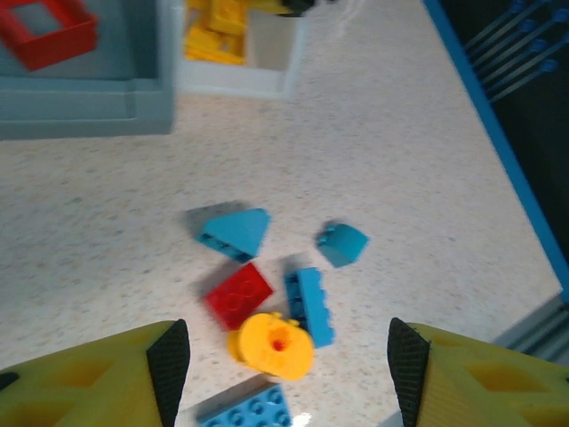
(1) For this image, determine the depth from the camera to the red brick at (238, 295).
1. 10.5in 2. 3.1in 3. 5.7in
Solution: 1
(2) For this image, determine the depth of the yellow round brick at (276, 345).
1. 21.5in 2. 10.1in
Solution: 2
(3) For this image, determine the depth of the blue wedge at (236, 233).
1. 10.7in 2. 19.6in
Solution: 1
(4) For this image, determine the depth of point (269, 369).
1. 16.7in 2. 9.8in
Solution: 2
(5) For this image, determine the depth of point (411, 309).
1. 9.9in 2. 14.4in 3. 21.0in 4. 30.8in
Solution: 2
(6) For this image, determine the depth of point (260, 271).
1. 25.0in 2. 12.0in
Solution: 2
